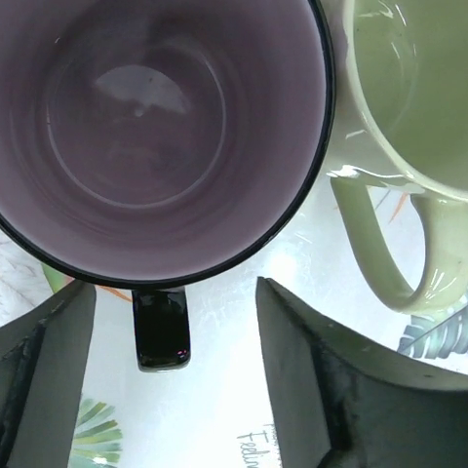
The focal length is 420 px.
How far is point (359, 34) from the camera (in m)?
0.176
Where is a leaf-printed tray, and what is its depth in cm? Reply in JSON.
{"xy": [183, 413], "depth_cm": 21.5}
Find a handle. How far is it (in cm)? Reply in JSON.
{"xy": [160, 306], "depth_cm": 13.3}
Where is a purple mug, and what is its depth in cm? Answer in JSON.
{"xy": [140, 109], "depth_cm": 16.6}
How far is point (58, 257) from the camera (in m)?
0.098
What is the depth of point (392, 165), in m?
0.104
